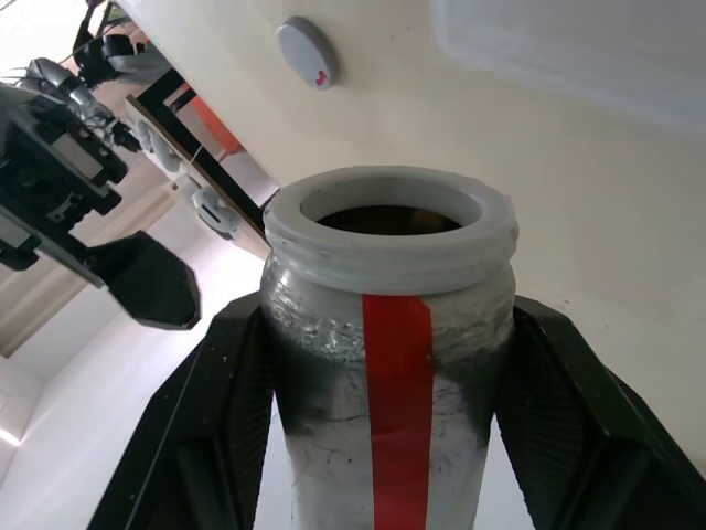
What's the distance from my viewpoint to the spot at column 308, row 472? Reply in plain English.

The spot at column 308, row 472 appears at a camera distance of 8.6 centimeters.

Taking depth into account, what's the distance between the spot at column 7, row 109 and the spot at column 263, row 334? Reply in plain English.

The direct distance between the spot at column 7, row 109 and the spot at column 263, row 334 works out to 15.6 centimeters.

If you stretched a string from the spot at column 356, row 404 straight to the spot at column 370, row 49, how long would it be? Reply in plain English.

The vector from the spot at column 356, row 404 to the spot at column 370, row 49 has a length of 23.4 centimeters.

If I drew a straight line from the spot at column 308, row 472 to the spot at column 461, row 242, how long would it be? Reply in plain English.

Taking depth into account, the spot at column 308, row 472 and the spot at column 461, row 242 are 5.6 centimeters apart.

How far is the spot at column 7, row 109 from where the picture was taken? Reply in plain English.

The distance from the camera to the spot at column 7, row 109 is 16.0 centimeters.

